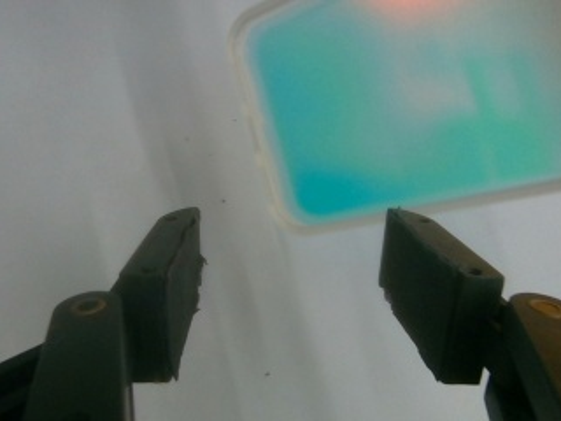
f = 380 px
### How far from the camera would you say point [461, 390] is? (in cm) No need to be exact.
The camera is separated from point [461, 390] by 22cm.

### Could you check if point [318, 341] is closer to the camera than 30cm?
Yes

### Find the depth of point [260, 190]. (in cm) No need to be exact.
The camera sees point [260, 190] at a depth of 19cm.

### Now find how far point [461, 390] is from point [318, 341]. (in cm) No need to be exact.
From point [318, 341] to point [461, 390] it is 10cm.

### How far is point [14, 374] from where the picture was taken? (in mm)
In camera coordinates, point [14, 374] has a depth of 60mm.

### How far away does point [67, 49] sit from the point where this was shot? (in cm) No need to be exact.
Point [67, 49] has a depth from the camera of 16cm.

